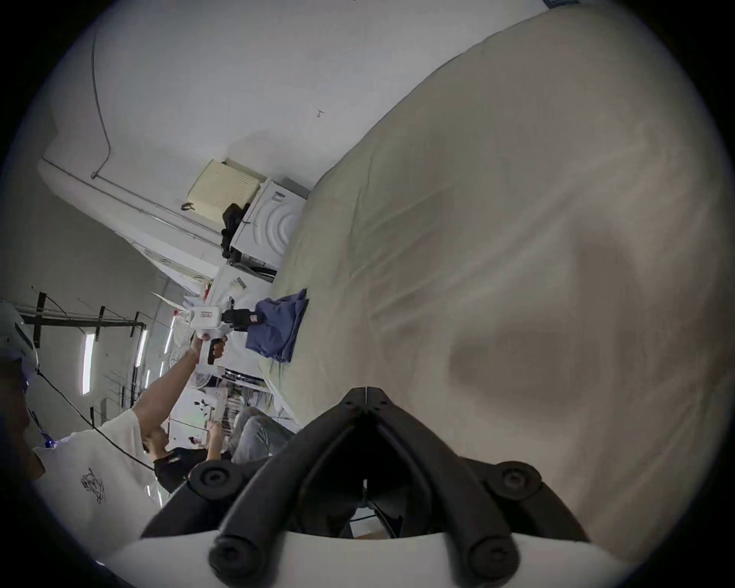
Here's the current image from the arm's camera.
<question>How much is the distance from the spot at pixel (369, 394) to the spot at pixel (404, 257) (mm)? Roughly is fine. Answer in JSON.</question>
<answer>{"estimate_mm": 175}</answer>
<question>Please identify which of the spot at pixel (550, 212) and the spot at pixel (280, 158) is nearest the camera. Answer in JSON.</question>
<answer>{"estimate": "spot at pixel (550, 212)"}</answer>
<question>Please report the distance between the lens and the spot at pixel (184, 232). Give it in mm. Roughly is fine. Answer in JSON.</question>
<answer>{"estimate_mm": 1540}</answer>
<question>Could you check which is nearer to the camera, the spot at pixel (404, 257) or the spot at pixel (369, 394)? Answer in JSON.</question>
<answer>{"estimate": "spot at pixel (369, 394)"}</answer>
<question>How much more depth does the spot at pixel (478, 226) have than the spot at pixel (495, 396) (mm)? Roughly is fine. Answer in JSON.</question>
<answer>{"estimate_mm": 59}</answer>
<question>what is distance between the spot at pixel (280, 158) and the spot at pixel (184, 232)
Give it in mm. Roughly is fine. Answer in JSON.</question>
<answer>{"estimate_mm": 1251}</answer>
